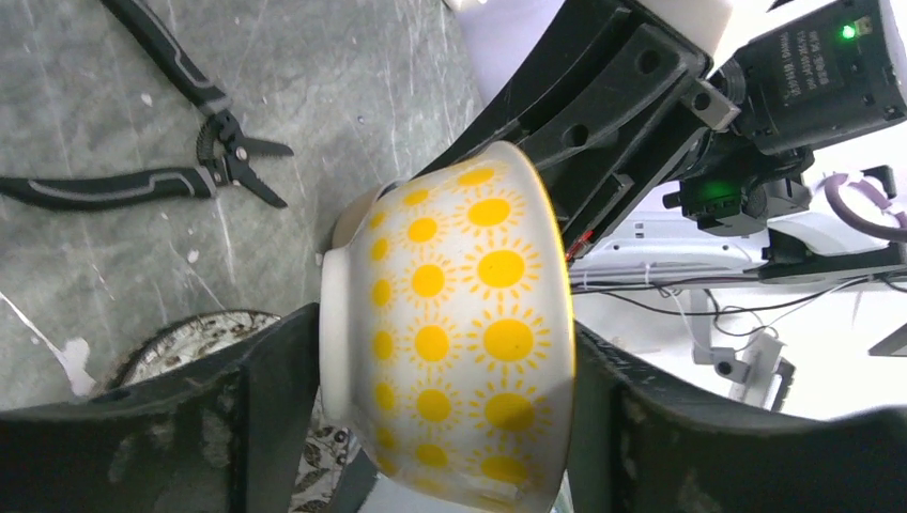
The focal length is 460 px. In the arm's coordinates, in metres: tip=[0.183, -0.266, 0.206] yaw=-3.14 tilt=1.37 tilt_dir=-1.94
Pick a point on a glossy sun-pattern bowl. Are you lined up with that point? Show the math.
Glossy sun-pattern bowl: pixel (448, 314)
Spot straight below the gripper: (190, 330)
Gap right in the picture: about -0.034 m (measured parallel to the ground, though from here the point appears right of the landing spot)
Gap up in the picture: about -0.007 m (measured parallel to the ground, though from here the point appears above the landing spot)
Picture right, in the arm's axes = (cos(yaw), sin(yaw)) = (cos(-3.14), sin(-3.14)) = (-1.000, -0.002)
Picture up, in the arm's axes = (-sin(yaw), cos(yaw)) = (0.002, -1.000)
Move = gap right * picture right + gap up * picture up = -0.034 * (-1.000, -0.002) + (-0.007) * (0.002, -1.000) = (0.034, 0.007) m
New position = tip + move = (0.183, -0.266) + (0.034, 0.007) = (0.217, -0.259) m
Length of the move = sqrt(0.034^2 + 0.007^2) = 0.035 m
Lined up (within 0.02 m)? 0.035 >= 0.02, so no
